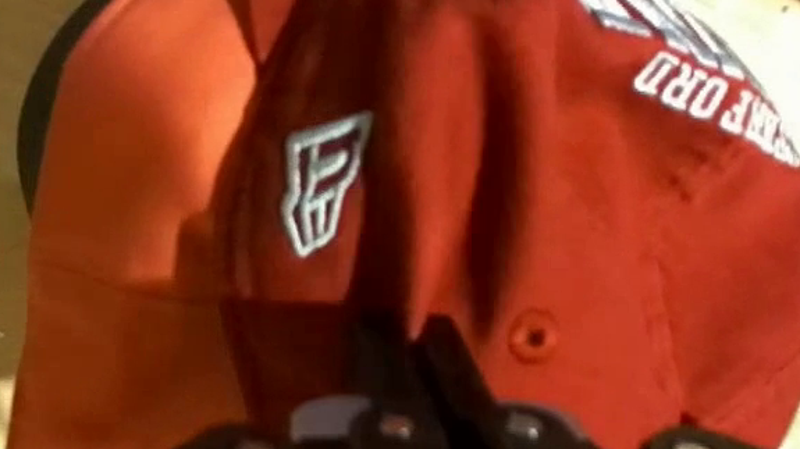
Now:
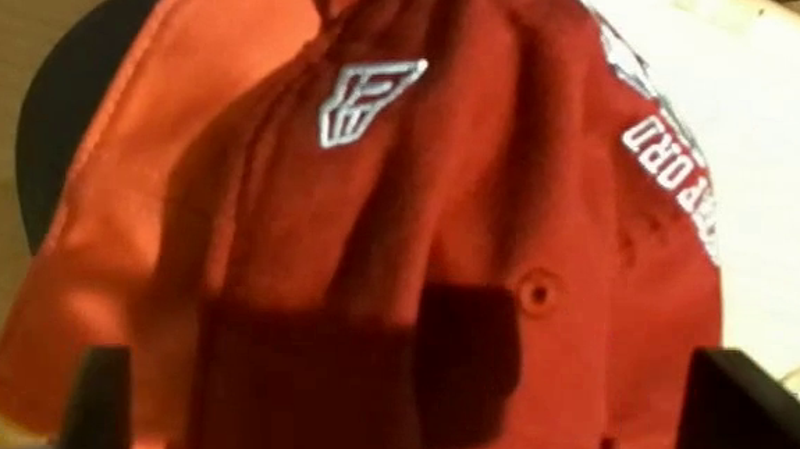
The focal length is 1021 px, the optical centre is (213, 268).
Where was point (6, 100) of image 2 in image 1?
out of view
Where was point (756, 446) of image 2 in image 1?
on the gripper
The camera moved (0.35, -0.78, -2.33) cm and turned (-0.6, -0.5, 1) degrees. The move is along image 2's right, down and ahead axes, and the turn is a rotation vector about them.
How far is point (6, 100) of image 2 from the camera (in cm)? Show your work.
Match in image 1: out of view, so can't triangulate
Estimated depth ≈ 48.2 cm
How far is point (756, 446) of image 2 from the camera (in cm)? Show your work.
Match in image 1: it moves with the camera, so can't triangulate
Estimated depth ≈ 13.9 cm
